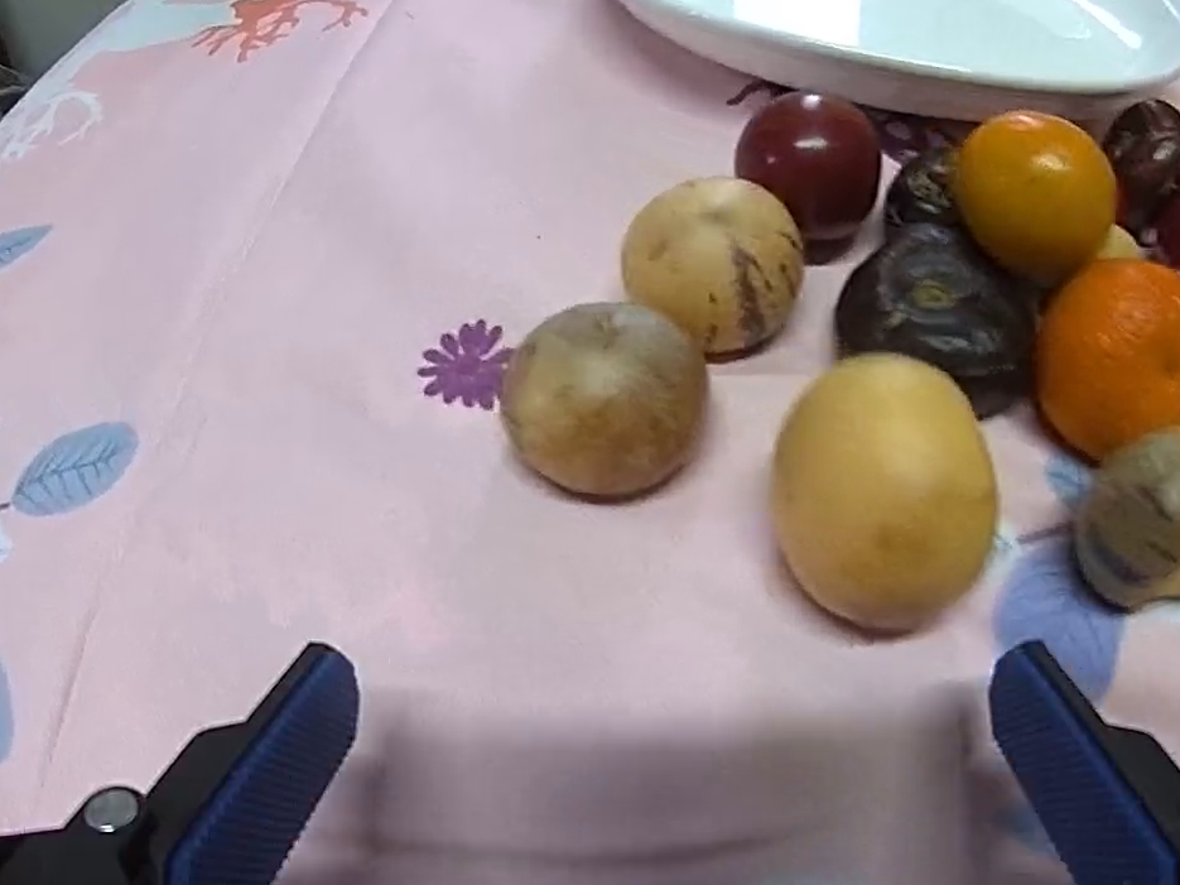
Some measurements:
<question>Can you tell whether the yellow fruit located at column 885, row 504 is broader than 6 centimeters?</question>
<answer>no</answer>
<question>Hey, how wide's the brown round fruit located at column 605, row 390?</question>
<answer>3.9 centimeters</answer>
